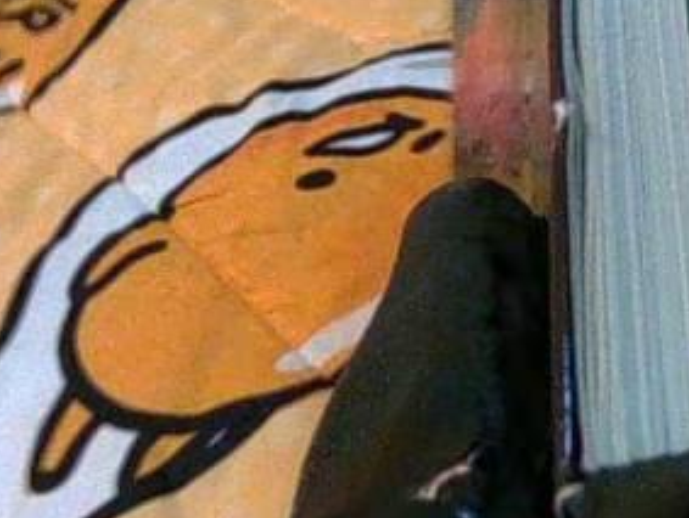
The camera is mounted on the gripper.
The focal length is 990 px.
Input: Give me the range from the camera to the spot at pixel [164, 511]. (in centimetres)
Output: It's 27.1 cm away.
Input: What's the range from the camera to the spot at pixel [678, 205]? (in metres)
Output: I'd estimate 0.064 m.
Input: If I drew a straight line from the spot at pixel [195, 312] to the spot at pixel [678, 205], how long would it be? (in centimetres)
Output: It's about 25.7 cm.
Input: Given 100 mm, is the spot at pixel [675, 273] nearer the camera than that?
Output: yes
